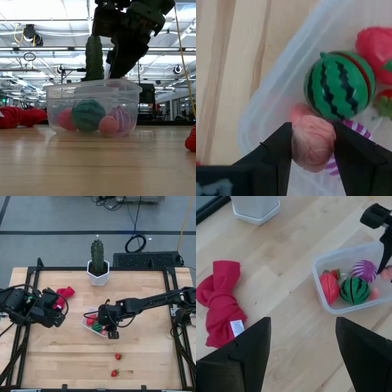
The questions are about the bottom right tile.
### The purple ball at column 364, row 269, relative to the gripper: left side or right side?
Right.

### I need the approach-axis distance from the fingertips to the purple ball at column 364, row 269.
Around 0.287 m.

